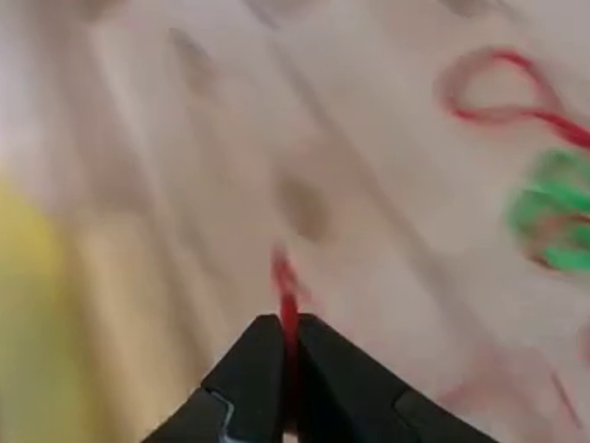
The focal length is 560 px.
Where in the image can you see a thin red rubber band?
(284, 284)

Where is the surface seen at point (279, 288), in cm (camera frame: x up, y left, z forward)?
(-2.7, 0.7, 22.9)

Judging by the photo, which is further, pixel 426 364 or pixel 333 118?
pixel 333 118

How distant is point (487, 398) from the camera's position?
0.185m

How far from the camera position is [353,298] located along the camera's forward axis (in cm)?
21.5

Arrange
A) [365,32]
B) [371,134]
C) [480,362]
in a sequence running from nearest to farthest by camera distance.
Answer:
[480,362] < [371,134] < [365,32]

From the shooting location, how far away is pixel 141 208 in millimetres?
275

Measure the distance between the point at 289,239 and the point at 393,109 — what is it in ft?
0.229

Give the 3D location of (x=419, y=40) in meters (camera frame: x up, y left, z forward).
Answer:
(0.078, -0.053, 0.251)

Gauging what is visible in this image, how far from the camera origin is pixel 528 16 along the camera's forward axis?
0.774 ft

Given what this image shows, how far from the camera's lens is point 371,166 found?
0.774 feet

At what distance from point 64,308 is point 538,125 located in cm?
22.0

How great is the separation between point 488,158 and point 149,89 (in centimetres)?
18.2

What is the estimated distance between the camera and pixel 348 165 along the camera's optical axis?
240 mm

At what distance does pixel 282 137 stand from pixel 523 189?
10.4cm

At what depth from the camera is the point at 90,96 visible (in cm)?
32.3

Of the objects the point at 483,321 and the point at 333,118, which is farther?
the point at 333,118

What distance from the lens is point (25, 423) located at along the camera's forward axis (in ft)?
0.611
